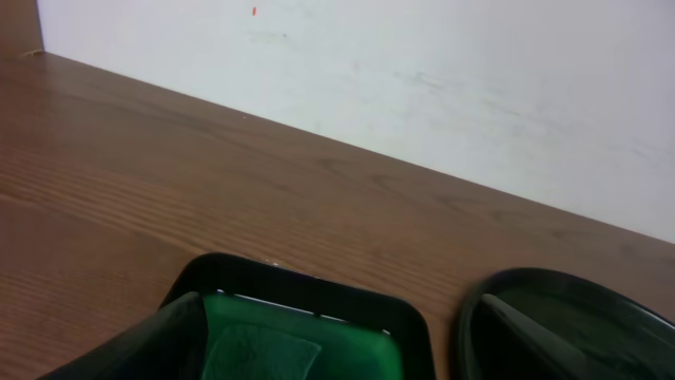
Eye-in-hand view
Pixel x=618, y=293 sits 41.8 centimeters from the camera.
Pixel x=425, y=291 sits 35.5 centimeters from the camera.
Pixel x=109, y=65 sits 58.4 centimeters from the camera.
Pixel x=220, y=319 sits 25.4 centimeters from the camera.
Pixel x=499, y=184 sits 63.6 centimeters from the camera.
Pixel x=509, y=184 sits 63.4 centimeters from the camera.
